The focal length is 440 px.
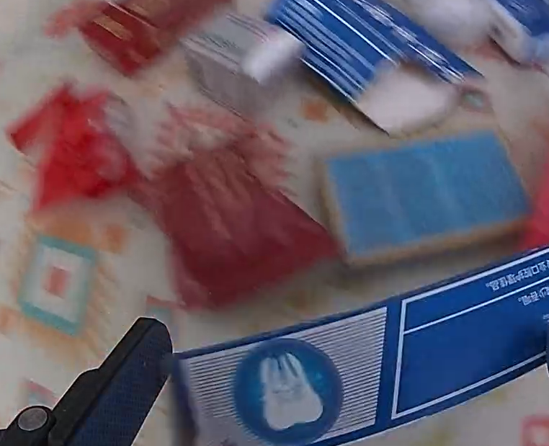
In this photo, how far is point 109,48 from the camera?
22.7cm

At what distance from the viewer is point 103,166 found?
19.2cm

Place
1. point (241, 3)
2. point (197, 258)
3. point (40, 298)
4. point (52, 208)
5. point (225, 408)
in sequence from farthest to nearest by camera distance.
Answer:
point (241, 3) → point (52, 208) → point (40, 298) → point (197, 258) → point (225, 408)

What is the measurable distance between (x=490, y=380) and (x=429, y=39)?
0.570 feet

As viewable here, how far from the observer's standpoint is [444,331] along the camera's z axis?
0.349 ft

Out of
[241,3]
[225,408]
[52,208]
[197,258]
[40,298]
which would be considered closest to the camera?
[225,408]

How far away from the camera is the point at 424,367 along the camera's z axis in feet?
0.34

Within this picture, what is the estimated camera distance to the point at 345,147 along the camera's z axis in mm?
202

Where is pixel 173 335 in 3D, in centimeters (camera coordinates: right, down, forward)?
(-4.1, 4.4, 17.0)

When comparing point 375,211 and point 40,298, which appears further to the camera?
point 40,298

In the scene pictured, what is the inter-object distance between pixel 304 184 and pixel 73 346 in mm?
125

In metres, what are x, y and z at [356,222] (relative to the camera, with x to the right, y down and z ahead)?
(0.031, 0.000, 0.163)

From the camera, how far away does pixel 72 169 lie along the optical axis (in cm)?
19.3

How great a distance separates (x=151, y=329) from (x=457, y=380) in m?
0.08

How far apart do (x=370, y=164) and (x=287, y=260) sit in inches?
2.15

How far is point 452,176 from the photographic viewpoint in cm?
16.8

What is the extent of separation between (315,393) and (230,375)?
0.02 m

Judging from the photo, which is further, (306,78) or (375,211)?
(306,78)

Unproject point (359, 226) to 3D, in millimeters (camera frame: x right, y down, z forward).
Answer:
(31, 1, 162)

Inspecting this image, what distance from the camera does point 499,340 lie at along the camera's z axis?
4.09 inches

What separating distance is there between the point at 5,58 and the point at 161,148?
192mm

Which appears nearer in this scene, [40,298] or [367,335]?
[367,335]

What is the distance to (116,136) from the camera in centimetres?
20.0
